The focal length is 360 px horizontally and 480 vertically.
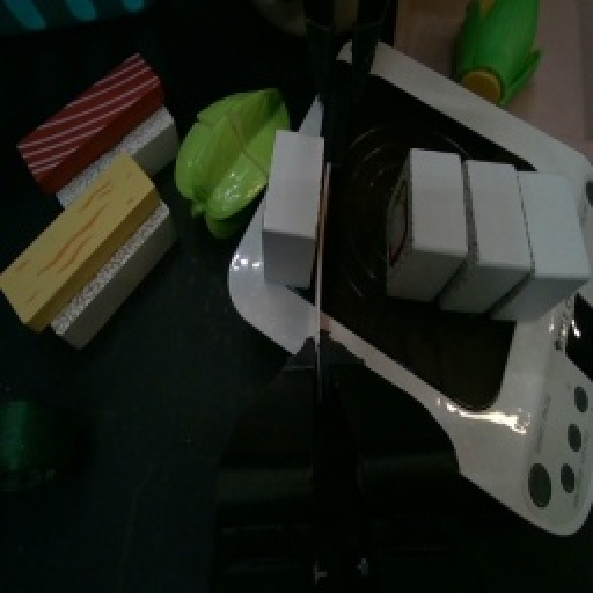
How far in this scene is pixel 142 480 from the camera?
0.557 feet

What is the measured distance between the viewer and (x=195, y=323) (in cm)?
19.2

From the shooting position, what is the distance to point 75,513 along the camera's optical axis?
16.5 centimetres

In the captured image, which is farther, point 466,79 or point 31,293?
point 466,79

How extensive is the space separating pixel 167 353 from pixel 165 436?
0.031 meters

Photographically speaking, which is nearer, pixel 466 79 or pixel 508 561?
pixel 508 561

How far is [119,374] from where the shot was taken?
18.3 centimetres

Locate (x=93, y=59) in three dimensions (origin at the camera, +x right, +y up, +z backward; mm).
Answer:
(-137, 122, -242)

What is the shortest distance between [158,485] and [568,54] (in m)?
0.345

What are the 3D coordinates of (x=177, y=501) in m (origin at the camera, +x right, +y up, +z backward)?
(-0.056, -0.071, -0.168)

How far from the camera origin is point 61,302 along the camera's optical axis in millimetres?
166

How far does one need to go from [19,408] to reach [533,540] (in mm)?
228

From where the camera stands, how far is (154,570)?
160mm

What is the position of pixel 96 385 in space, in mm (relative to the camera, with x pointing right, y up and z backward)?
(-101, -33, -181)

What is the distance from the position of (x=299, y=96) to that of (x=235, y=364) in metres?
0.141

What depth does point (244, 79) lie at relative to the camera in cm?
24.2

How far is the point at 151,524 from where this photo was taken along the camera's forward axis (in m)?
0.165

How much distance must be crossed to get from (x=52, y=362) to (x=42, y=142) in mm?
84

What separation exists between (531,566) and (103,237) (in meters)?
0.228

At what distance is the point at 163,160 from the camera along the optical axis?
0.213 metres
